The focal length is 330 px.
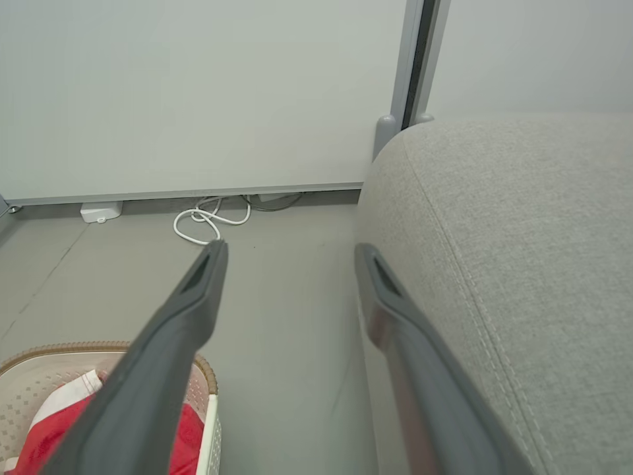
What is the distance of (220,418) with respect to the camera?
462 millimetres

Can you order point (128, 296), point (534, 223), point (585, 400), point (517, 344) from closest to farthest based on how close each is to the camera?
1. point (585, 400)
2. point (517, 344)
3. point (534, 223)
4. point (128, 296)

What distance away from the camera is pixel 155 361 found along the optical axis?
2.51 inches

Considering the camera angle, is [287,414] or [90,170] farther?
[90,170]

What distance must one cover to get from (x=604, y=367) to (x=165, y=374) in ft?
0.666

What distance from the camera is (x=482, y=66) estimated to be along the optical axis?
621 millimetres

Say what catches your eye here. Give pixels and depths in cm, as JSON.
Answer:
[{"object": "seat", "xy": [567, 264], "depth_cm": 20.7}, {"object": "white box", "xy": [100, 212], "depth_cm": 78.5}]

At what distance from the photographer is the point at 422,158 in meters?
0.346

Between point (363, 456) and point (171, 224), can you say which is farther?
point (171, 224)

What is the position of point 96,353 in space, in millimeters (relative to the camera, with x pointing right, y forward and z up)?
(-271, 373, -144)

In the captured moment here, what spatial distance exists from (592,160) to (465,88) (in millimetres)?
432

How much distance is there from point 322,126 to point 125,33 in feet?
1.311

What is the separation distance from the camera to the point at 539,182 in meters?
0.270

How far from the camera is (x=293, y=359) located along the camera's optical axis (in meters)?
0.533

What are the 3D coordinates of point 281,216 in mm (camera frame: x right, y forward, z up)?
(-90, 813, 53)

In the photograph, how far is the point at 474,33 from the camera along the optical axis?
57.9 cm

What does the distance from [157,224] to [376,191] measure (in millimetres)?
618

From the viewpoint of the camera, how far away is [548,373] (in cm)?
16.9
